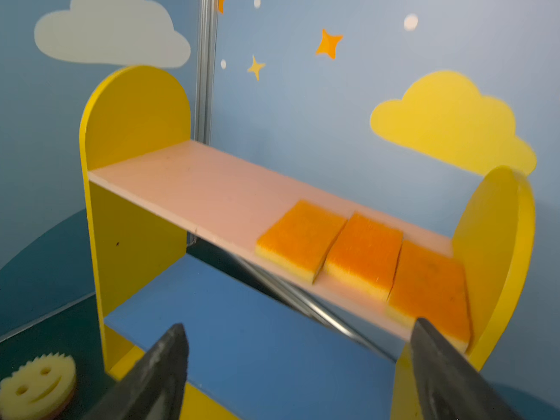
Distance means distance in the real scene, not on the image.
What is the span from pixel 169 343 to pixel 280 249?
0.225 m

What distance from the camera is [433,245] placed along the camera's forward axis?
1.295 ft

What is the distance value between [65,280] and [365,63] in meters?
0.823

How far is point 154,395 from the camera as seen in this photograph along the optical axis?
0.083 metres

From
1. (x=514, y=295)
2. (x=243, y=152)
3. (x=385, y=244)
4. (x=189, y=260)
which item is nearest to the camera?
(x=514, y=295)

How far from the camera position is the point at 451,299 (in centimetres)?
28.7

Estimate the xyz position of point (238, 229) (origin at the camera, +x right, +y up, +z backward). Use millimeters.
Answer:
(-49, -19, -356)

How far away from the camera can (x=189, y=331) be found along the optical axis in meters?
0.549

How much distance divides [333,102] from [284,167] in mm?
198

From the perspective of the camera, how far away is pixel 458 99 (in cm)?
41.8

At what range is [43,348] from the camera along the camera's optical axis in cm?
64.6

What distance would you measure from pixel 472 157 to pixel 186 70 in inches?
26.78

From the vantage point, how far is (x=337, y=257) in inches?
12.31

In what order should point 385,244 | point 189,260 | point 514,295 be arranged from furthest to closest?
point 189,260 → point 385,244 → point 514,295

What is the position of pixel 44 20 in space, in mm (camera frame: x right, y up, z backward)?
(-424, 320, -500)

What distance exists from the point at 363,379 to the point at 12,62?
793mm

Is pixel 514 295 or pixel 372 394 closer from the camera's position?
pixel 514 295

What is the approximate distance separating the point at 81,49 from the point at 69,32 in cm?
3.3

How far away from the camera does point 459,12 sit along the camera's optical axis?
0.379m

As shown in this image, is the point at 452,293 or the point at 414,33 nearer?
the point at 452,293

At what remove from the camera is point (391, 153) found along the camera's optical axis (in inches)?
20.20

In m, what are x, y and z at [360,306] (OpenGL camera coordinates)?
(0.079, -0.085, -0.289)

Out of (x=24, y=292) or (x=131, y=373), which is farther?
(x=24, y=292)
